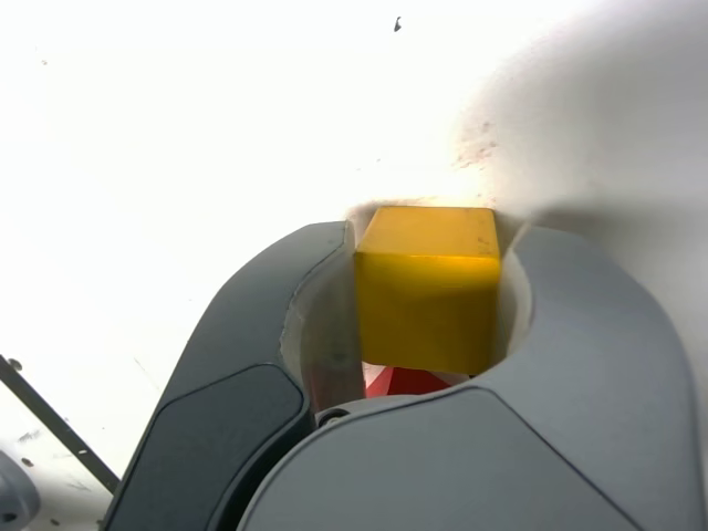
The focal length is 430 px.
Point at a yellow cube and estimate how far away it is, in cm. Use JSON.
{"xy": [428, 266], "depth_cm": 11.3}
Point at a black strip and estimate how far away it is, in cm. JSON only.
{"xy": [77, 445], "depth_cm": 28.0}
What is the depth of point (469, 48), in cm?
12.8
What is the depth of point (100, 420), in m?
0.261
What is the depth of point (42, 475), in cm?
30.9
